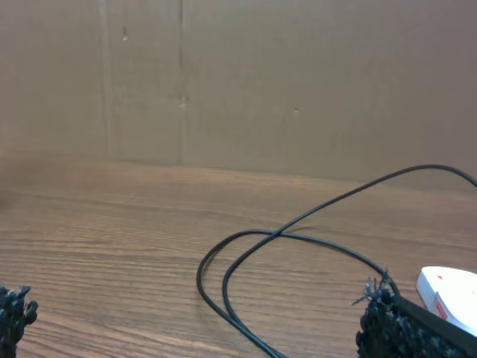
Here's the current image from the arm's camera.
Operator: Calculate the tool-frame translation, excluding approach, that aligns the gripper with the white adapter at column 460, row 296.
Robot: The in-plane displacement from the gripper axis to the white adapter at column 460, row 296 amounts to 216 millimetres to the right and 138 millimetres down.
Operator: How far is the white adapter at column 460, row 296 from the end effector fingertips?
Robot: The white adapter at column 460, row 296 sits 297 millimetres from the gripper's fingertips.
